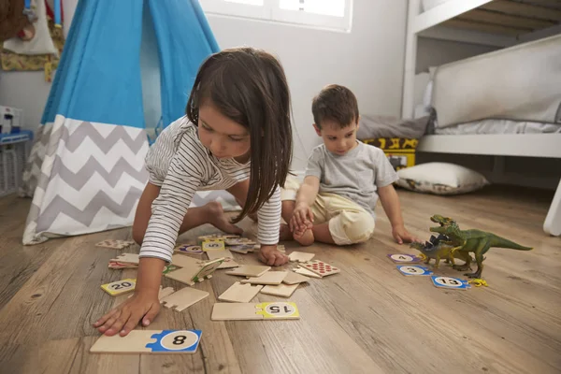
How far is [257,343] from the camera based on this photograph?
1.77ft

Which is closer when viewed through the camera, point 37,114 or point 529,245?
point 529,245

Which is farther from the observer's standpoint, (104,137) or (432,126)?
(432,126)

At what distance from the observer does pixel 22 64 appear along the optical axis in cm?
189

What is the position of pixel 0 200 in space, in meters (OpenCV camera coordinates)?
(-1.17, 0.06, 1.58)

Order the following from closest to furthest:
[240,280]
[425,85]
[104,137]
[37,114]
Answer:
[240,280] < [104,137] < [37,114] < [425,85]

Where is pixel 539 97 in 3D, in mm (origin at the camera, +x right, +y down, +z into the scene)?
(1143, -393, 1666)

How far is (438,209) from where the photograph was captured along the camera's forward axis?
63.3 inches

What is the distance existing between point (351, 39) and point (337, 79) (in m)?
0.27

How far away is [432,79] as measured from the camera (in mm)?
2340

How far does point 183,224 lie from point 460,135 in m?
1.67

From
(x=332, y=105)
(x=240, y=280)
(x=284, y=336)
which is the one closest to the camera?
(x=284, y=336)

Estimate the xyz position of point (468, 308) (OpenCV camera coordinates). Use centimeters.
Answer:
(33, 21, 67)

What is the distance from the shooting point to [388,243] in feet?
3.60

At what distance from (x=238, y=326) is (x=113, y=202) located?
0.83 meters

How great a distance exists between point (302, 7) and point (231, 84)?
6.36 ft

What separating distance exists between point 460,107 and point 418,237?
124 centimetres

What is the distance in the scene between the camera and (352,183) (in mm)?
1179

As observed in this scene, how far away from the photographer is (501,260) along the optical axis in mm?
950

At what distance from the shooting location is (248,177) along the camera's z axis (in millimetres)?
962

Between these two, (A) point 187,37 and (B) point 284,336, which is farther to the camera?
(A) point 187,37

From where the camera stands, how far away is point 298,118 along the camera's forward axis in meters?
2.32

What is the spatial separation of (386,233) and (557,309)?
572mm
